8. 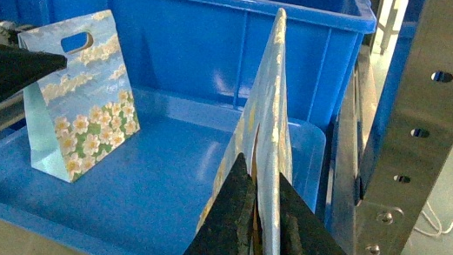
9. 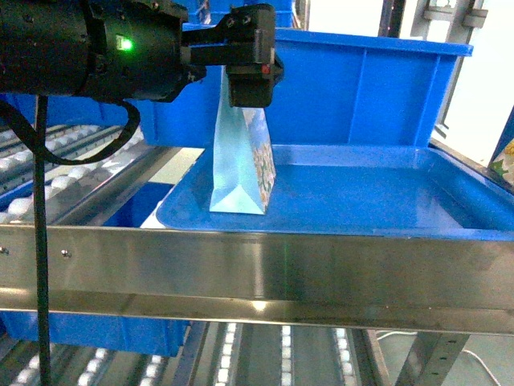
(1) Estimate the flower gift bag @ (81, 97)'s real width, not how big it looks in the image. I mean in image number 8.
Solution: 12.4 centimetres.
